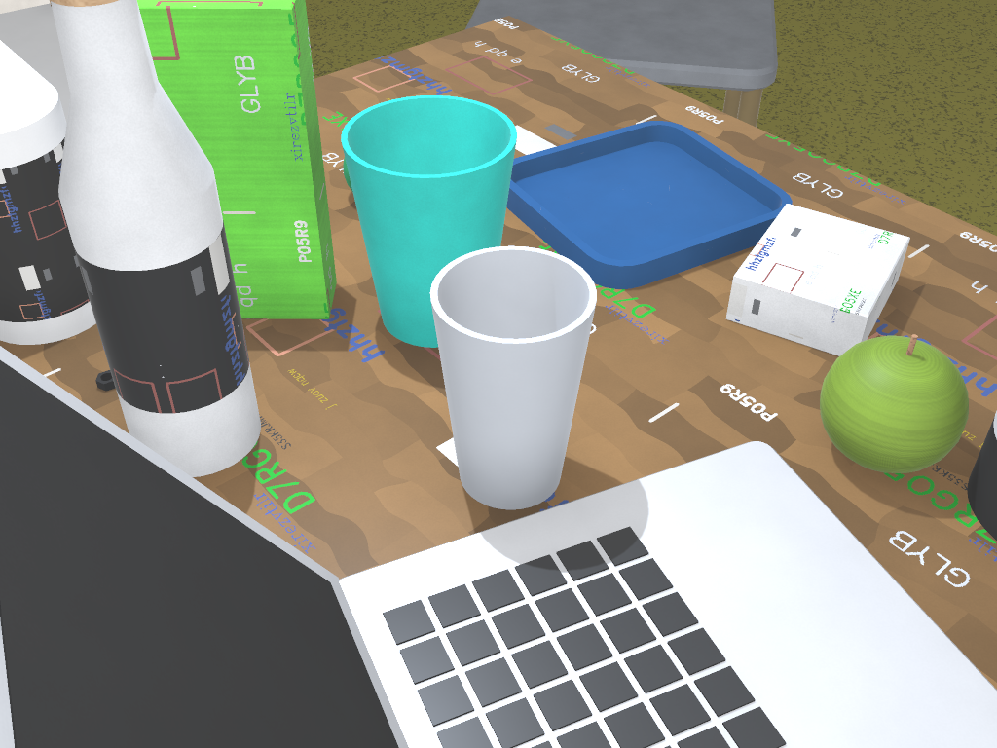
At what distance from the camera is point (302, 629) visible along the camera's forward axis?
361 millimetres

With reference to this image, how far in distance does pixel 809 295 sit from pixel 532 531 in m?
0.21

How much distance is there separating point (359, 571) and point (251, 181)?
205 mm

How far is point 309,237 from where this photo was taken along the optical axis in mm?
549

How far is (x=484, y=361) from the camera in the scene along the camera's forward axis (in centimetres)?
41.3

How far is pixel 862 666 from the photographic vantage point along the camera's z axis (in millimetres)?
401

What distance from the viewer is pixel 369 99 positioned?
0.79 metres

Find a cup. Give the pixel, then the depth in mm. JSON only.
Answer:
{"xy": [512, 377], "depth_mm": 416}

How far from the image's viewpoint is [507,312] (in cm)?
46.9

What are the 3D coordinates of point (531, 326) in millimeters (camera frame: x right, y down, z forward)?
(14, -21, 472)

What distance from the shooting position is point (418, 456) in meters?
0.50

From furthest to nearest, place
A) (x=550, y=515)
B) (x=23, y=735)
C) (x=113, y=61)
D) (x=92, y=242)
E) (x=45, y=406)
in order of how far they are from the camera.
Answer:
(x=550, y=515), (x=92, y=242), (x=113, y=61), (x=45, y=406), (x=23, y=735)

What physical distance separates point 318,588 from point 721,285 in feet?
1.03

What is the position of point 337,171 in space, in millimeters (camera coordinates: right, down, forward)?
(-107, -134, 709)

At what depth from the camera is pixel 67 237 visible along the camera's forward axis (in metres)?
0.54

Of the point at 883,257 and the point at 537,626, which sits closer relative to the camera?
the point at 537,626

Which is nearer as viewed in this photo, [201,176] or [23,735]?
[23,735]

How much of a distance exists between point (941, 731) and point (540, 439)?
0.607ft
